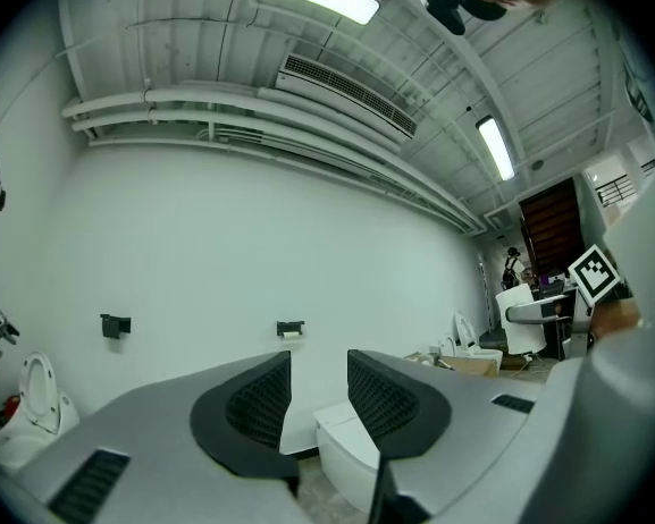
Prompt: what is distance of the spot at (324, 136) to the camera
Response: about 4.6 feet

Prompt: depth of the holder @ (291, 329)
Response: about 3.9 feet

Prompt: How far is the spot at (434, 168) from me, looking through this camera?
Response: about 7.0 feet

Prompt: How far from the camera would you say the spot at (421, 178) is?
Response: about 5.8 feet

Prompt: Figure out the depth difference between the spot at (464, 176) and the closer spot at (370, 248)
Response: about 1.4 feet

